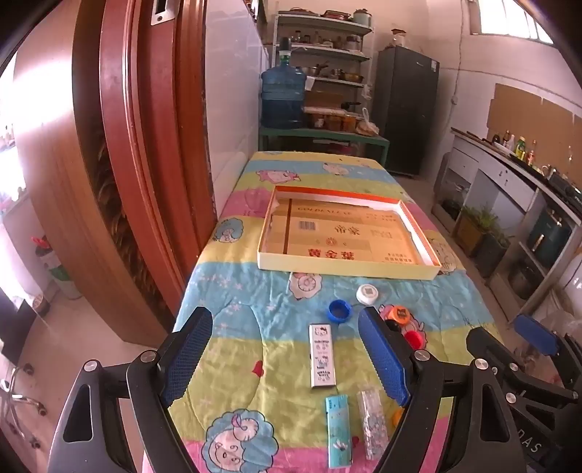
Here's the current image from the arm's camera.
Input: Tell me if the spot at (x=330, y=275) is farther away than the lighters located at (x=322, y=355). Return JSON.
Output: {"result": true}
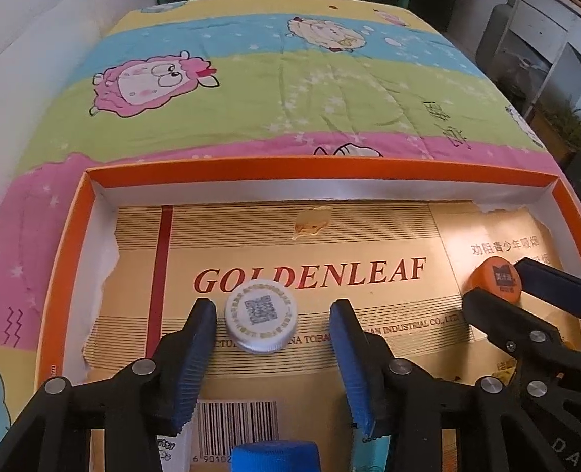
Input: Tell me if the white box located at (x=167, y=446) is farther away than the spot at (x=207, y=3). Return JSON.
Output: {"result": false}
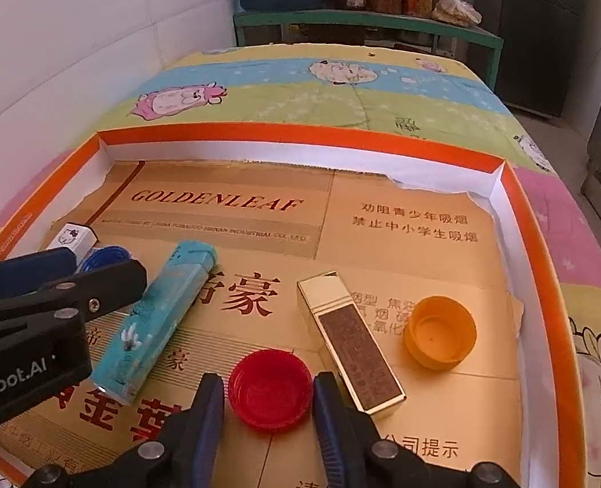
Input: Tell me if the teal lighter located at (x=154, y=322) is farther away than the shallow orange-rimmed tray located at (x=526, y=213). Return JSON.
Output: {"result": false}
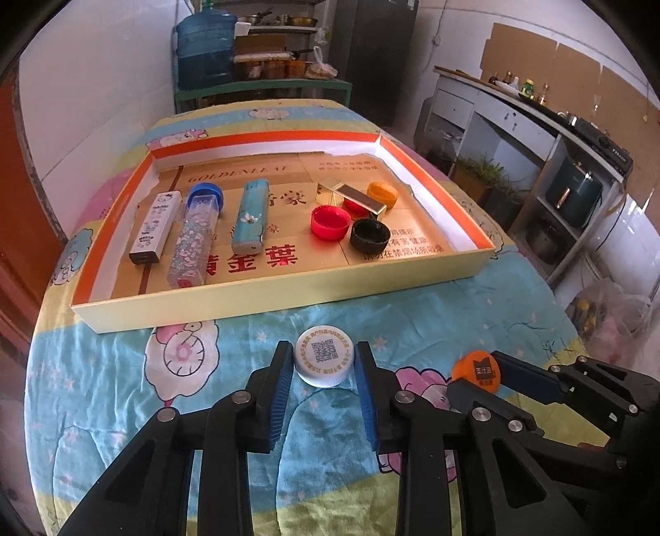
Input: Tell me if the white cap located at (x=324, y=357) is farther away than the tray located at (x=289, y=299). Return JSON.
Output: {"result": false}
